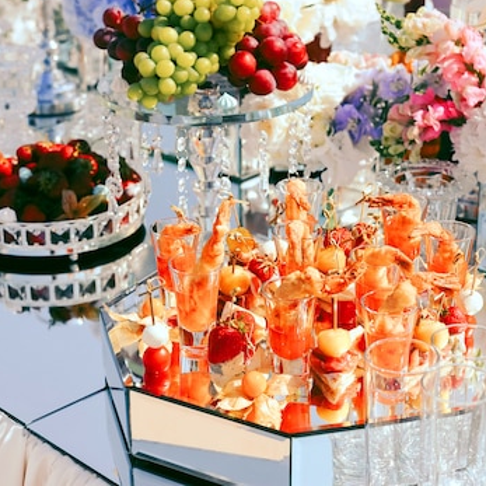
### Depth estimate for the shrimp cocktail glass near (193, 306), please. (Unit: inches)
Approx. 73.4 inches.

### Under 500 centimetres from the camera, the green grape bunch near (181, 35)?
Yep.

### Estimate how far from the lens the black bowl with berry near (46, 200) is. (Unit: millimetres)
Approx. 2276 millimetres.

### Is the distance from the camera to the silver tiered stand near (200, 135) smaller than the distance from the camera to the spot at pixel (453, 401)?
Nope.

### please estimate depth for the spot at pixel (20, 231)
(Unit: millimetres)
Approx. 2248 millimetres.

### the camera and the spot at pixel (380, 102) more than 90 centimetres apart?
Yep.

